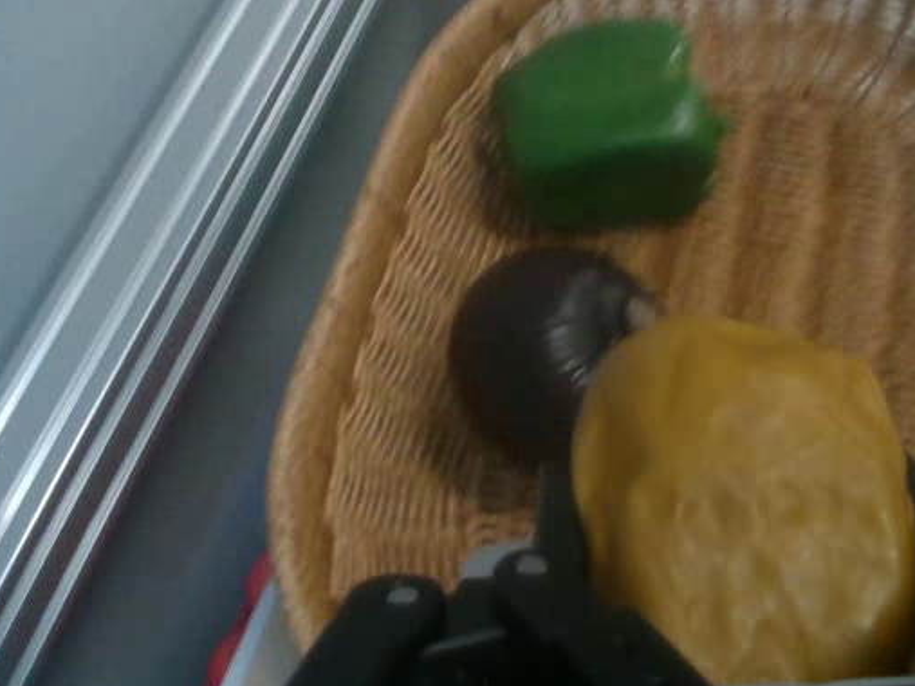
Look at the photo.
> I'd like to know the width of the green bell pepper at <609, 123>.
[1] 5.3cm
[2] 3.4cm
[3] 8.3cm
3
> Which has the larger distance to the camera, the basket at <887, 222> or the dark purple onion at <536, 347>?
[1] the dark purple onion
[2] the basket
2
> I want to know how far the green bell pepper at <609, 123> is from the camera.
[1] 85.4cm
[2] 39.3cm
2
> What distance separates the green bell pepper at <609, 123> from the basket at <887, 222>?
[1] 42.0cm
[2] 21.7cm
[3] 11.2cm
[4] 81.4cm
3
